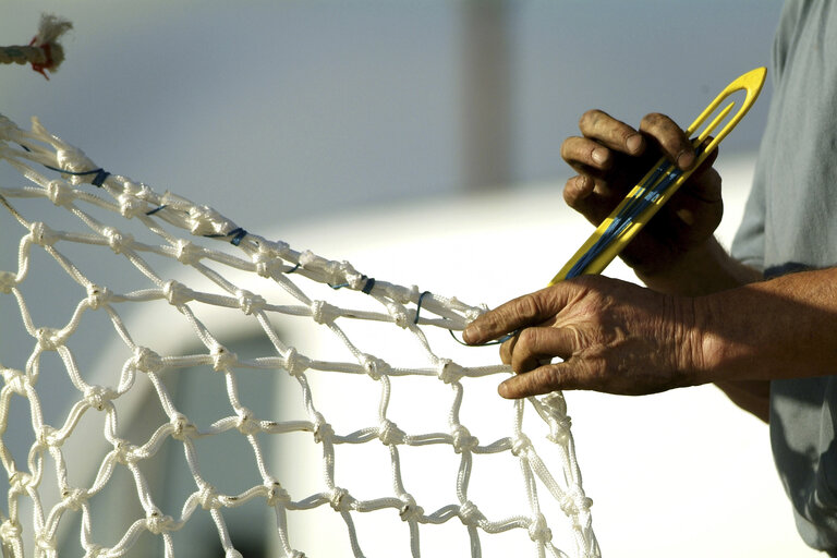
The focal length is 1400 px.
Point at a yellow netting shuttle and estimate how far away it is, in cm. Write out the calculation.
Location: (660, 181)
Edges: (554, 283), (765, 70)
Apparent span = √((765 − 554)² + (283 − 70)²) = 300 px
Real span ≈ 21.0 cm
Distance from the camera = focal length × real span ÷ apparent span = 1400 × 21.0 ÷ 300 = 98.0 cm
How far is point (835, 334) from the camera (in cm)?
87.0
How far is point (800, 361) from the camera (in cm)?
88.1
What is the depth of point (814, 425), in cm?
104.4
